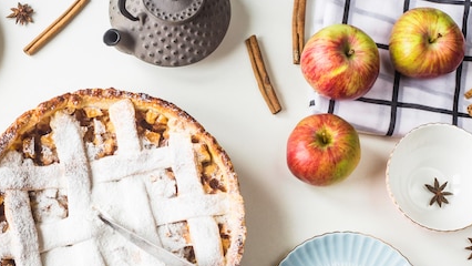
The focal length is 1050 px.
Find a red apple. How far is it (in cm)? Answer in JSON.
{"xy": [340, 62], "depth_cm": 98.4}
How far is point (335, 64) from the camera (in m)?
0.986
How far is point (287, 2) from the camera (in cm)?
106.4
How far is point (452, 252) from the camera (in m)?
1.036
